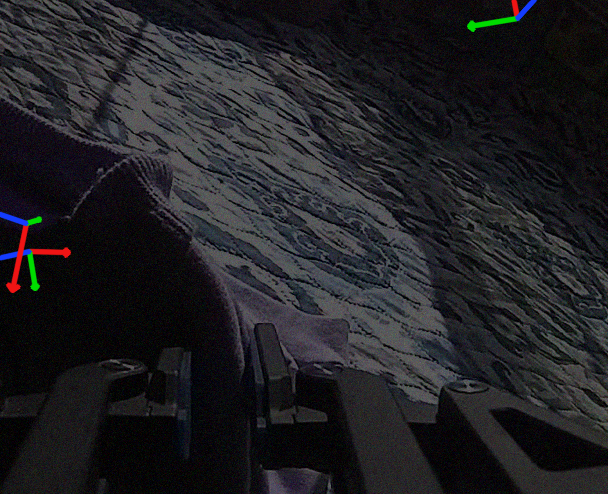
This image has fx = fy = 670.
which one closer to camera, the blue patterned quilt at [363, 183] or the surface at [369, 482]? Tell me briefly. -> the surface at [369, 482]
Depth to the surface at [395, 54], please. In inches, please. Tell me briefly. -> Approximately 55.3 inches.
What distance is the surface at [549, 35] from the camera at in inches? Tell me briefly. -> Its depth is about 61.2 inches.
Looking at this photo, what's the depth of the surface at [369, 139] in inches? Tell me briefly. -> About 36.2 inches.
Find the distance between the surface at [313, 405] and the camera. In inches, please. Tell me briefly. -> I'd estimate 4.1 inches.
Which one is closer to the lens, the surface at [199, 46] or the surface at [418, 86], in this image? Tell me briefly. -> The nearer one is the surface at [199, 46].
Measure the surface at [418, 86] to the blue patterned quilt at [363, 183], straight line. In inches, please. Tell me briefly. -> I'd say 23.7 inches.
